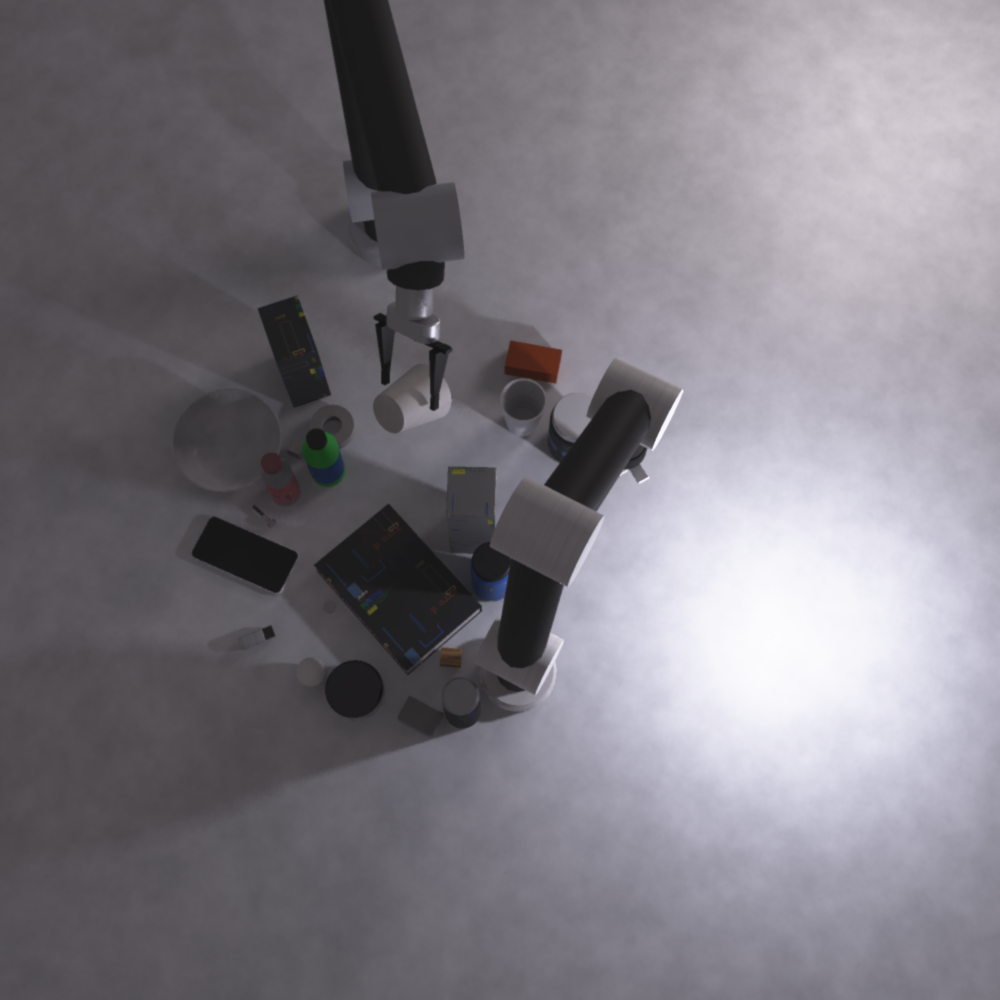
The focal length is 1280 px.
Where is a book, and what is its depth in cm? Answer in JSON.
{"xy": [398, 588], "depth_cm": 191.0}
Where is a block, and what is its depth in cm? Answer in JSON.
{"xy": [533, 361], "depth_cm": 202.9}
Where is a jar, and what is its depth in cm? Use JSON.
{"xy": [489, 573], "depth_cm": 182.5}
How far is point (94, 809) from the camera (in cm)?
184.0
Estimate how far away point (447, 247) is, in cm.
156.0
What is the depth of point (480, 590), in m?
1.889
